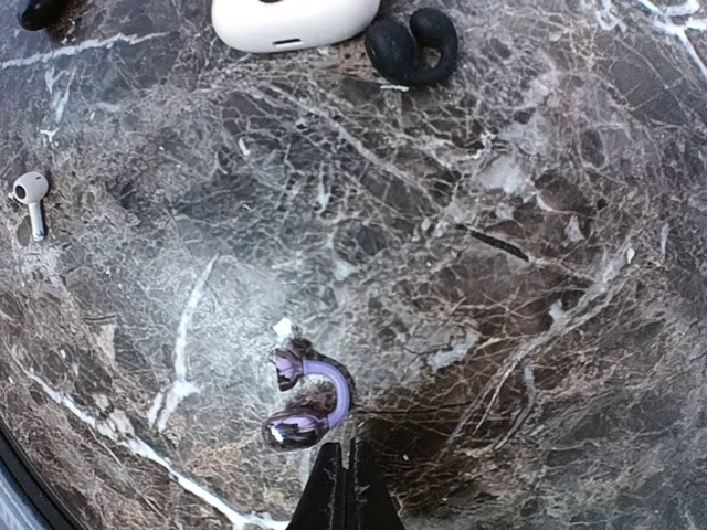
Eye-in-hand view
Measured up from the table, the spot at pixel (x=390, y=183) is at 0.0 inches.
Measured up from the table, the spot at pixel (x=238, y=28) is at 0.7 inches.
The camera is 4.0 inches above the table.
